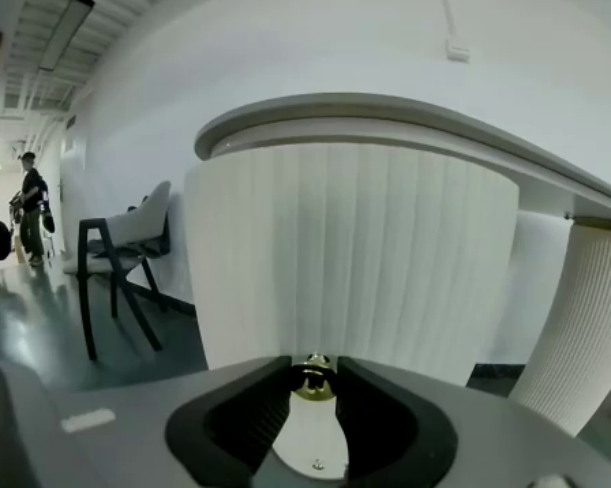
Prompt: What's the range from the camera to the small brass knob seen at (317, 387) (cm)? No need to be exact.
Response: approx. 9 centimeters

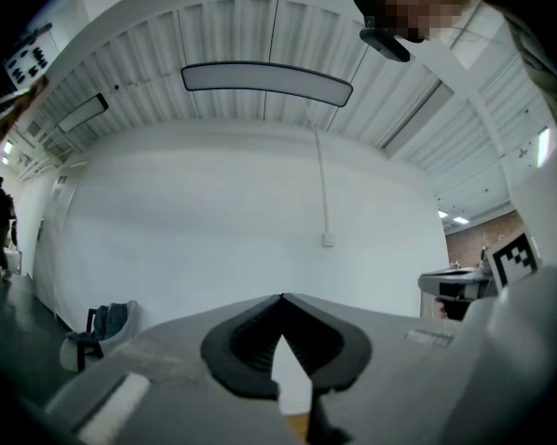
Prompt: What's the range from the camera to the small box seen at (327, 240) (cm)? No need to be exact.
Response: approx. 95 centimeters

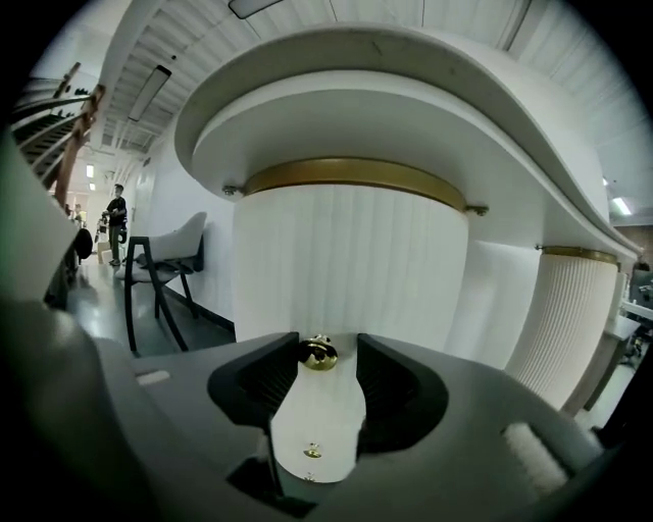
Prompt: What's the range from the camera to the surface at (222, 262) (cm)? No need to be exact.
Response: approx. 83 centimeters

